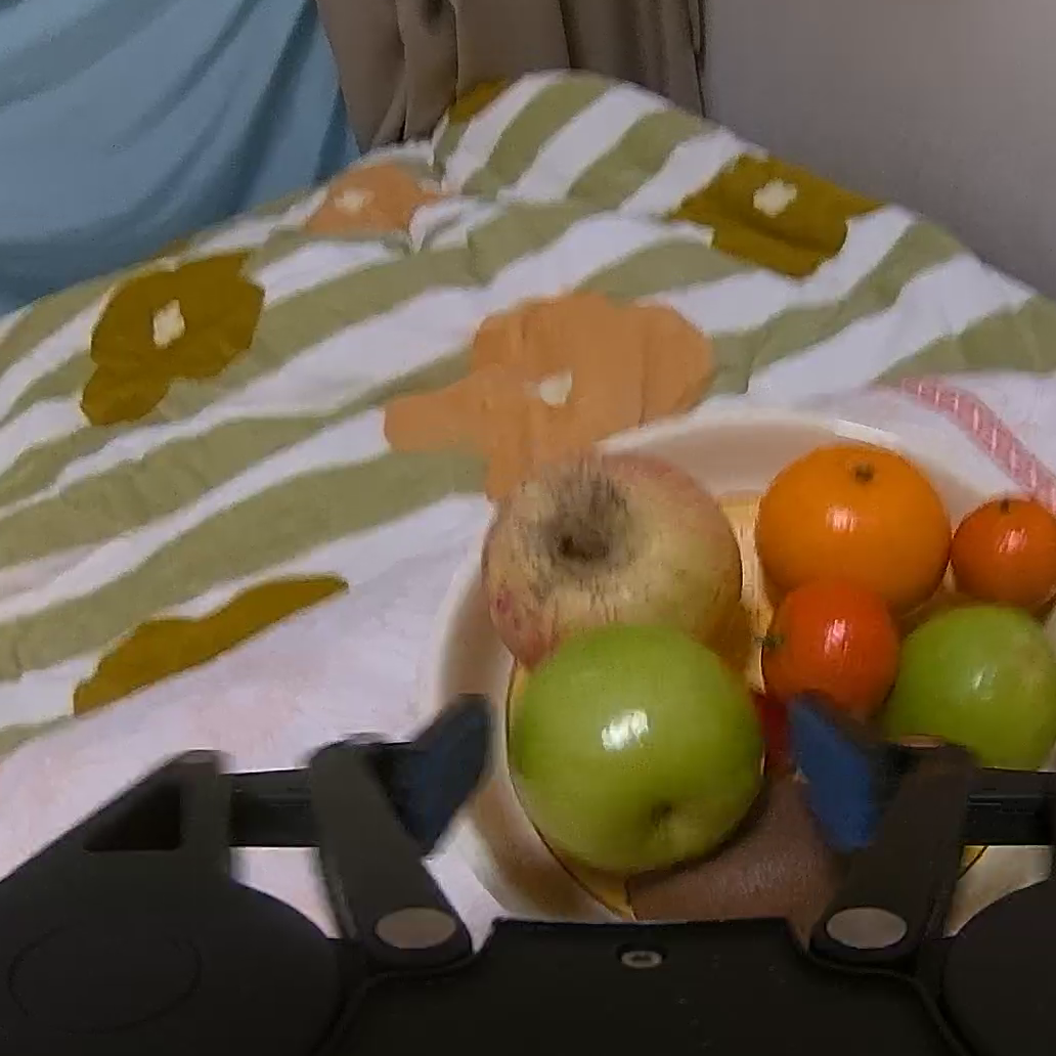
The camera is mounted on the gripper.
Question: From the camera's view, does putting your hand on the right side of the orange located at (850, 511) and pushing move the orange located at (850, 511) toward the green apple located at (634, 742)?
Answer: Yes.

Question: Suppose someone mistakenly exchanged the positions of the orange located at (850, 511) and the large apple located at (617, 538). Would the orange located at (850, 511) end up on the left or right of the large apple located at (617, 538) from this camera's view?
Answer: Left.

Question: Does the green apple located at (634, 742) fail to be farther from the camera than the orange located at (850, 511)?
Answer: Yes.

Question: Under the convention that brightness falls off with distance from the lens in a depth image, which object shows up more brightly, the orange located at (850, 511) or the green apple located at (634, 742)?
Answer: The green apple.

